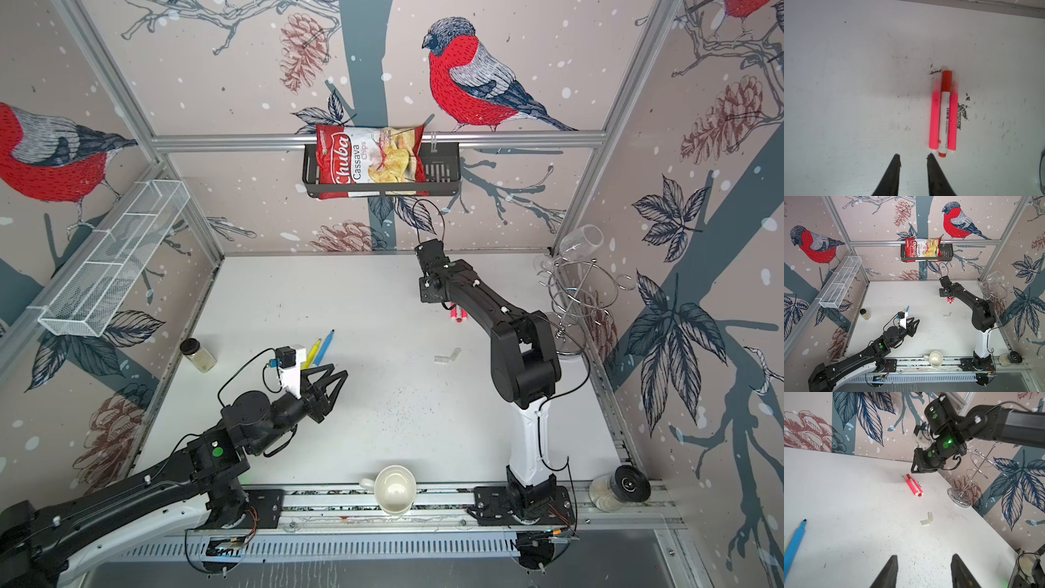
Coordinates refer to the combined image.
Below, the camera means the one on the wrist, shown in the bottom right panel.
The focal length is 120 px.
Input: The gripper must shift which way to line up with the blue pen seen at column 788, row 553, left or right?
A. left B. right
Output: A
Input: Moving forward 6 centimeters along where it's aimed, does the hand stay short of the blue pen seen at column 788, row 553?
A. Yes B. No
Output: A
